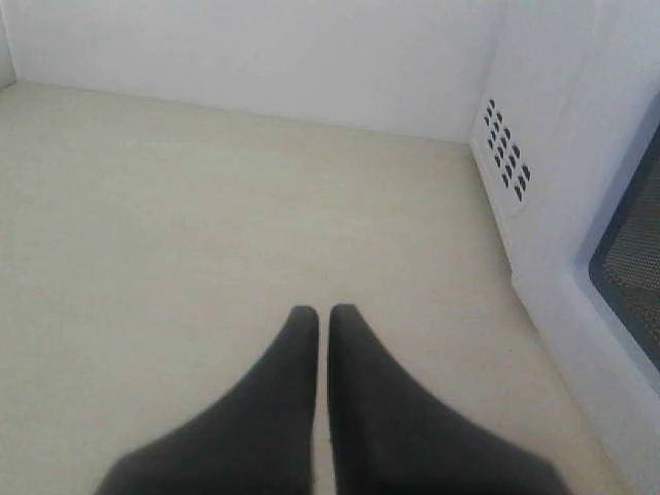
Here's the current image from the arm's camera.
camera range to the spot at pixel [543, 171]	398 millimetres
the white wall at [259, 53] depth from viewpoint	648 millimetres
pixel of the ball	Not found
the spot at pixel [43, 171] camera range	514 millimetres
